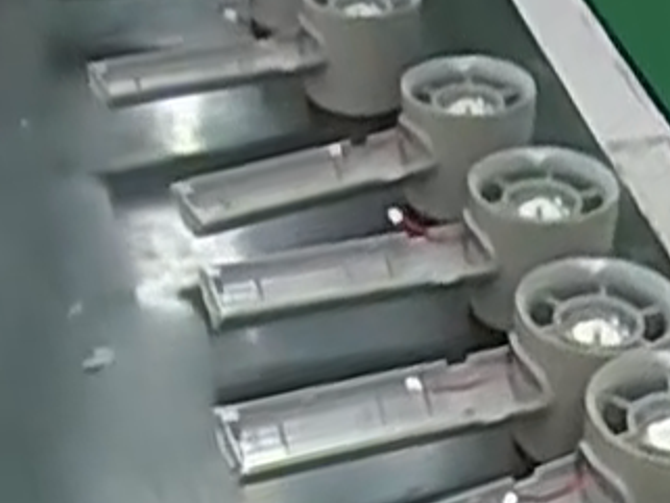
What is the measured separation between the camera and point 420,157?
637mm

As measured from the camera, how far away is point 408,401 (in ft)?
1.62

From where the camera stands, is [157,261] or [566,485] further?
[157,261]

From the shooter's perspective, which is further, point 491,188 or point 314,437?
point 491,188

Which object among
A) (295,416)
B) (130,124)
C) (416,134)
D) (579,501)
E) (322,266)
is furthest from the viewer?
(130,124)

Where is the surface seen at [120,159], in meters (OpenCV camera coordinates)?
(-0.095, -0.041, 0.692)

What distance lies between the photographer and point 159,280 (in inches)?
23.63

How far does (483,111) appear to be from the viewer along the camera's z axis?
64.8 centimetres

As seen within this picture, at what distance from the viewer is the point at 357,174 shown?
62.3 centimetres

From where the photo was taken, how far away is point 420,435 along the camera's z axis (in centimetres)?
49.2

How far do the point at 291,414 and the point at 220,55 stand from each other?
0.25m

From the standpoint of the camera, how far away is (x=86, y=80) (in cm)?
68.9

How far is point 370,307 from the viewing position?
1.844 ft

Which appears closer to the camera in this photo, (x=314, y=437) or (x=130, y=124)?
(x=314, y=437)

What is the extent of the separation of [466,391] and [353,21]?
0.27 m

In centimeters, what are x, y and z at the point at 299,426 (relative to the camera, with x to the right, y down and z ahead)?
(-1.1, 5.7, 49.3)

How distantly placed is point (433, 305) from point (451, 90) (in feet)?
0.39

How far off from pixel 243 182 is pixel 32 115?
14.2 cm

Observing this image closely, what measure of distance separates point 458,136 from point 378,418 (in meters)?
0.18

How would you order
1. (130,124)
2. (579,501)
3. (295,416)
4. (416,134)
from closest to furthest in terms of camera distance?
(579,501)
(295,416)
(416,134)
(130,124)

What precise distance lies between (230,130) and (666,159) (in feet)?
0.67

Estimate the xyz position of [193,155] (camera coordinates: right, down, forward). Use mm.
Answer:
(-65, -44, 714)

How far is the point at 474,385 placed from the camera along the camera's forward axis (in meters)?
0.49
